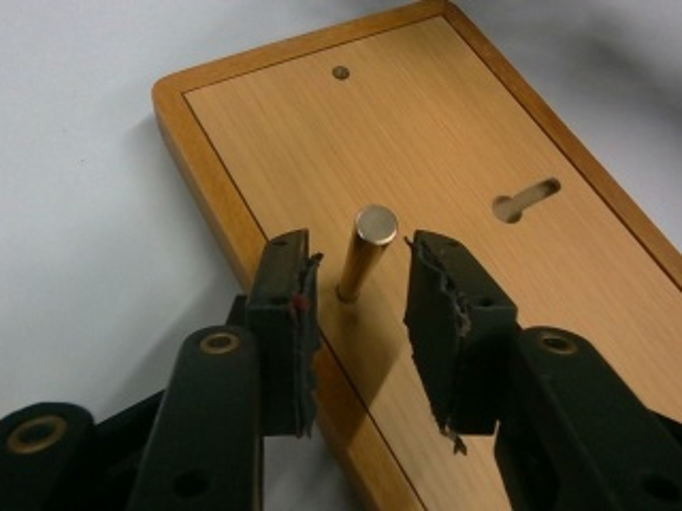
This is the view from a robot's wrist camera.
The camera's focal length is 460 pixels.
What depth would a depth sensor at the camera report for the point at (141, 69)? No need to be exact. 6 in.
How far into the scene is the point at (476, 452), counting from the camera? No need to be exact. 4 in.
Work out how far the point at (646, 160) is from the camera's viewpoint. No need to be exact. 8 in.
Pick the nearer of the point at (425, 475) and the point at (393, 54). The point at (425, 475).
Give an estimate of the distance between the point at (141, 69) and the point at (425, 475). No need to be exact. 6 in.
